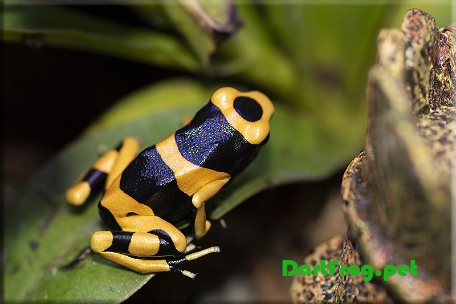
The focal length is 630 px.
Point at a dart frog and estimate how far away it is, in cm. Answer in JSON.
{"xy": [172, 181], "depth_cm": 8.6}
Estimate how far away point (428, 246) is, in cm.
6.5
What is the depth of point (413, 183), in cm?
6.1
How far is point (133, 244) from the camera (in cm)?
8.4
